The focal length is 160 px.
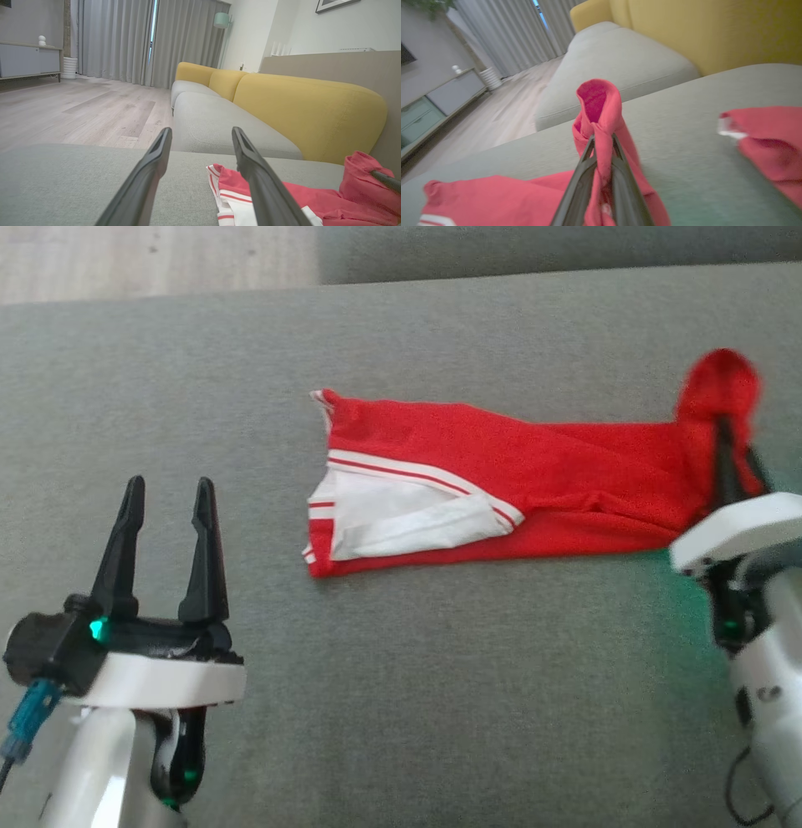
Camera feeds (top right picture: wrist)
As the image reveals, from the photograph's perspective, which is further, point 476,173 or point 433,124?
point 433,124

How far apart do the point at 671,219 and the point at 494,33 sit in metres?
4.048

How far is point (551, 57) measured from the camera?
3.416 metres

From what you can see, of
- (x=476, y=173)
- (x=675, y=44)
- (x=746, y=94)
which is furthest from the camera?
(x=675, y=44)

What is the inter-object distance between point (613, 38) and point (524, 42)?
2995 mm

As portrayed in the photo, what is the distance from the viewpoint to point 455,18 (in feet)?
8.985

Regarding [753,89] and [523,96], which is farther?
[523,96]

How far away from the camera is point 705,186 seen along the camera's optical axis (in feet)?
0.445

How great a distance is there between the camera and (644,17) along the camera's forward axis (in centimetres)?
92.0

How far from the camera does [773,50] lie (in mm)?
363

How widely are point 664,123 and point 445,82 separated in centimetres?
269.7

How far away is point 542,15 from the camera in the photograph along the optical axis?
3031mm

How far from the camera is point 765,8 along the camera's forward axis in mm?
318

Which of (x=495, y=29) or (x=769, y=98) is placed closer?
(x=769, y=98)

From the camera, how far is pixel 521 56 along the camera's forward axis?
3357 millimetres

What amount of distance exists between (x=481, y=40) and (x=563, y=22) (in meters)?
1.697

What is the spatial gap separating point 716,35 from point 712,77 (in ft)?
0.498

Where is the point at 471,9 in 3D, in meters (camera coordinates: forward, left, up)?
(2.877, 2.397, 1.925)

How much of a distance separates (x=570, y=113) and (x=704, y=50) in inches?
16.63

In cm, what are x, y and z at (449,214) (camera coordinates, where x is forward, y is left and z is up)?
(17.2, 18.8, -12.4)

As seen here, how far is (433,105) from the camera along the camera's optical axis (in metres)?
1.705

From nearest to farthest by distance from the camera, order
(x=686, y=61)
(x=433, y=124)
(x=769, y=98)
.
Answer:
(x=769, y=98)
(x=686, y=61)
(x=433, y=124)

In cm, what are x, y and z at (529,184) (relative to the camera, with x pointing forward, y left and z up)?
(16.9, 8.1, -8.1)
